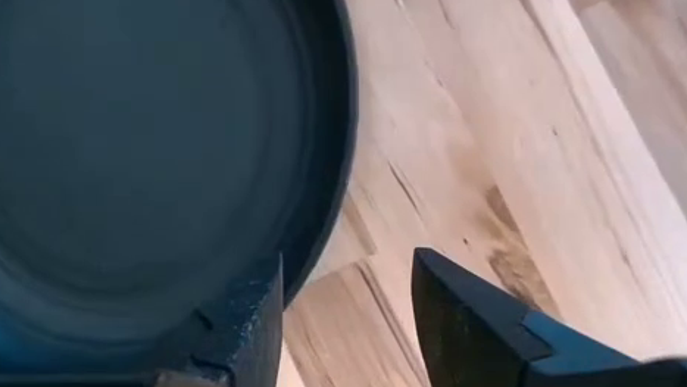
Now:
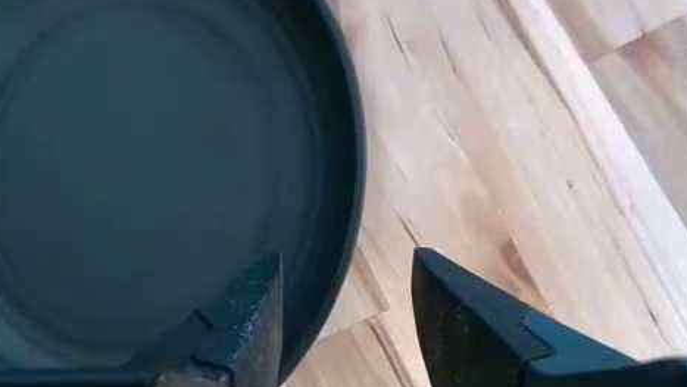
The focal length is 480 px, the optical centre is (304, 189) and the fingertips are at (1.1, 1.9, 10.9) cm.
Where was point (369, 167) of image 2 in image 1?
[360, 115]
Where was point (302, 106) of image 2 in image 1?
[294, 53]
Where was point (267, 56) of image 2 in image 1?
[259, 2]
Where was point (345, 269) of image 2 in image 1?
[335, 218]
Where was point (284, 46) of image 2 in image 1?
out of view
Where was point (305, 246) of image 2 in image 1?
[296, 191]
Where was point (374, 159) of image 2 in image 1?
[364, 105]
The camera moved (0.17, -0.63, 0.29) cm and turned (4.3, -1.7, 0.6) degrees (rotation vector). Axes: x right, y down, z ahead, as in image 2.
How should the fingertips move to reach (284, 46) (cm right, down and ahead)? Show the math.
Match in image 1: out of view, so can't triangulate
Depth by eye ~ 16.0 cm
Right of the camera = (x - centre x) * depth / focal length = (284 - 304) * 16.0 / 480 = -0.7 cm
Down from the camera = (y - centre y) * depth / focal length = (46 - 189) * 16.0 / 480 = -4.8 cm
From the fingertips = (right, down, depth) - fingertips = (-0.7, -4.8, 16.0) - (1.1, 1.9, 10.9) = (-1.8, -6.7, 5.1) cm
Would closing now pinch that exact spot? no
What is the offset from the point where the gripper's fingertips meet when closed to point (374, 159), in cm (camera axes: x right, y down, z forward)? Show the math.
Match in image 1: (364, 105)
Lens distortion: small
With the camera's turn undone = (364, 105) rotated by (-4.3, 1.7, -0.6) degrees = (377, 141)
Shift in y = 141 - 159 = -18 px
Pixels from centre = 141 - 189 = -48 px
Depth = (focal length * move down - pixels from centre * move ahead) / shift = (480 * (-0.63) - (-48) * 0.29) / (-18) = (-302.4 - (-13.92)) / (-18) = -288.48 / (-18) = 16.0 cm
Right of the camera = (x - centre x) * depth / focal length = (374 - 304) * 16.0 / 480 = 2.3 cm
Down from the camera = (y - centre y) * depth / focal length = (159 - 189) * 16.0 / 480 = -1.0 cm
From the fingertips = (right, down, depth) - fingertips = (2.3, -1.0, 16.0) - (1.1, 1.9, 10.9) = (1.2, -2.9, 5.1) cm
Would closing now pinch that exact spot? no
